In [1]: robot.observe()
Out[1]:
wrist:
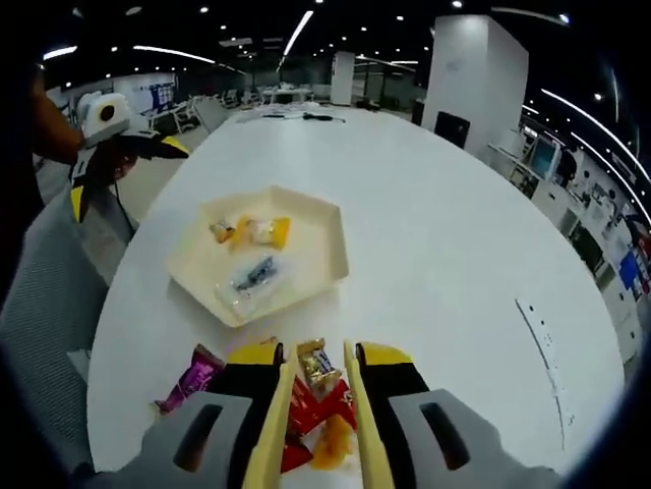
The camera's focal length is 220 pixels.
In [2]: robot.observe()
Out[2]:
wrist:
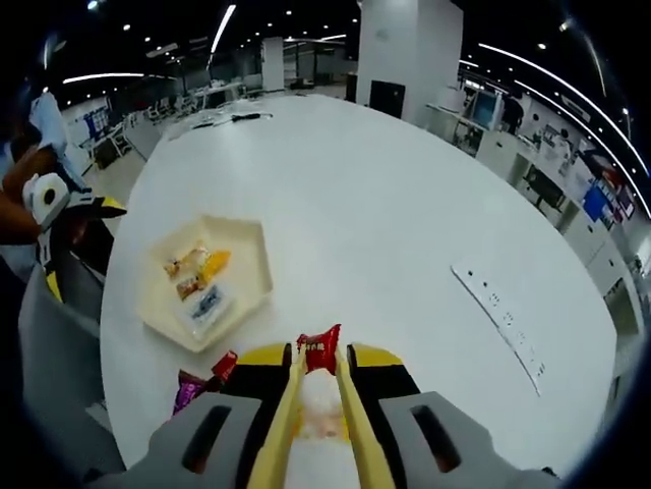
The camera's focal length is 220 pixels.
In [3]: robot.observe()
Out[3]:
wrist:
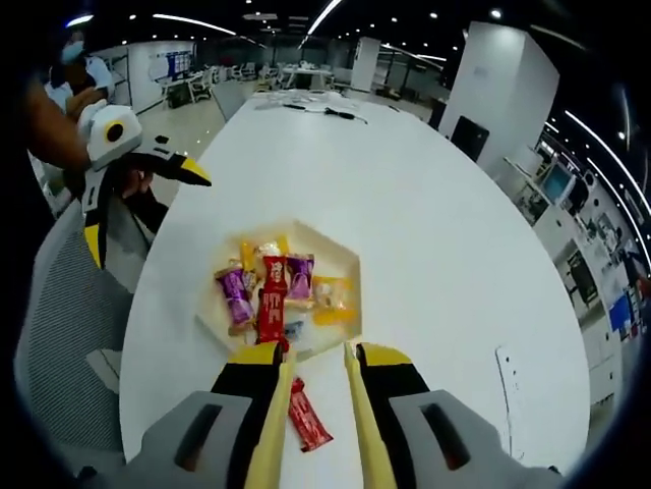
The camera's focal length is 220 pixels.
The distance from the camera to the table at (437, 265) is 0.350 m.
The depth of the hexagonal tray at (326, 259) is 0.316 m.
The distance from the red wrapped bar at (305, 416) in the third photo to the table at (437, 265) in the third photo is 0.323 m.
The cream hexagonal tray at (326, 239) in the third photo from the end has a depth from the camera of 0.269 m.
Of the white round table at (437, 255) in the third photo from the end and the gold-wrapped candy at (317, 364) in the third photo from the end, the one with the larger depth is the white round table.
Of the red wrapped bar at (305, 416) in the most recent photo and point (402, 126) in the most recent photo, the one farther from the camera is point (402, 126) in the most recent photo.
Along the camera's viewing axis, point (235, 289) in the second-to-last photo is 0.263 m out.
